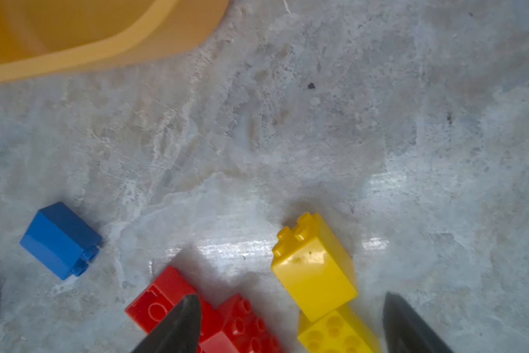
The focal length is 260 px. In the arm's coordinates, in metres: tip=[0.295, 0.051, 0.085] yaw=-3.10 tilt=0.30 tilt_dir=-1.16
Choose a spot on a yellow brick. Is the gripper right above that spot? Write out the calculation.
Yellow brick: pixel (312, 264)
Going straight down, the gripper lands at: (299, 243)
Gap right in the picture ≈ 0.007 m
Gap up in the picture ≈ -0.010 m
Picture right, in the arm's axes = (cos(yaw), sin(yaw)) = (cos(-3.10), sin(-3.10)) = (-0.999, -0.042)
Picture up, in the arm's axes = (-sin(yaw), cos(yaw)) = (0.042, -0.999)
Move = gap right * picture right + gap up * picture up = 0.007 * (-0.999, -0.042) + (-0.010) * (0.042, -0.999) = (-0.007, 0.010) m
Goal = tip + move = (0.295, 0.051) + (-0.007, 0.010) = (0.288, 0.061) m
Distance to move = sqrt((-0.007)^2 + 0.010^2) = 0.012 m
Lined up (within 0.02 m)? 0.012 < 0.02, so yes
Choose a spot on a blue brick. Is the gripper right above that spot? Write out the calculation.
Blue brick: pixel (60, 240)
Going straight down, the gripper lands at: (299, 243)
Gap right in the picture ≈ -0.161 m
Gap up in the picture ≈ -0.014 m
Picture right, in the arm's axes = (cos(yaw), sin(yaw)) = (cos(-3.10), sin(-3.10)) = (-0.999, -0.042)
Picture up, in the arm's axes = (-sin(yaw), cos(yaw)) = (0.042, -0.999)
Move = gap right * picture right + gap up * picture up = -0.161 * (-0.999, -0.042) + (-0.014) * (0.042, -0.999) = (0.160, 0.021) m
Goal = tip + move = (0.295, 0.051) + (0.160, 0.021) = (0.455, 0.072) m
Distance to move = sqrt(0.160^2 + 0.021^2) = 0.161 m
Lined up (within 0.02 m)? 0.161 >= 0.02, so no
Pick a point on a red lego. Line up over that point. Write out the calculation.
Red lego: pixel (239, 345)
Going straight down, the gripper lands at: (299, 243)
Gap right in the picture ≈ -0.037 m
Gap up in the picture ≈ -0.067 m
Picture right, in the arm's axes = (cos(yaw), sin(yaw)) = (cos(-3.10), sin(-3.10)) = (-0.999, -0.042)
Picture up, in the arm's axes = (-sin(yaw), cos(yaw)) = (0.042, -0.999)
Move = gap right * picture right + gap up * picture up = -0.037 * (-0.999, -0.042) + (-0.067) * (0.042, -0.999) = (0.034, 0.068) m
Goal = tip + move = (0.295, 0.051) + (0.034, 0.068) = (0.329, 0.119) m
Distance to move = sqrt(0.034^2 + 0.068^2) = 0.076 m
Already lined up (within 0.02 m)? 0.076 >= 0.02, so no
